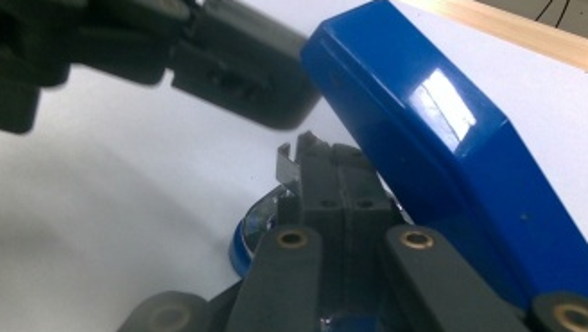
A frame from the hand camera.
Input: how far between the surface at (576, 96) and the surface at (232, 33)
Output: 20.9 cm
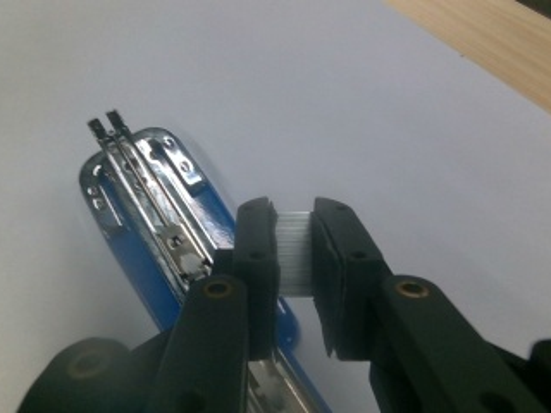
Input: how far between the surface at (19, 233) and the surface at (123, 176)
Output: 7.2 cm
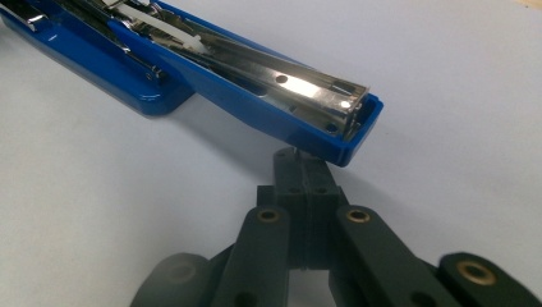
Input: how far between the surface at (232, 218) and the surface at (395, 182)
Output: 7.0 cm
